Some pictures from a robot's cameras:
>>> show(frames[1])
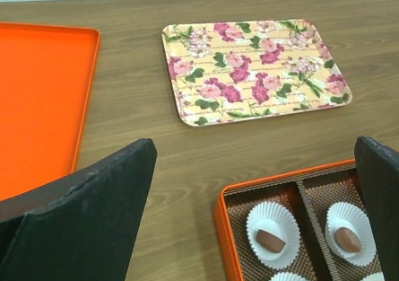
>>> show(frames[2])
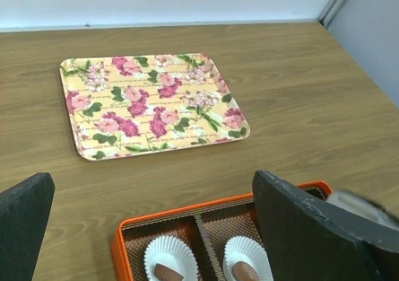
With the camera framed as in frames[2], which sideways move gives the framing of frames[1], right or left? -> left
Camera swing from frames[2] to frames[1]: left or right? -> left
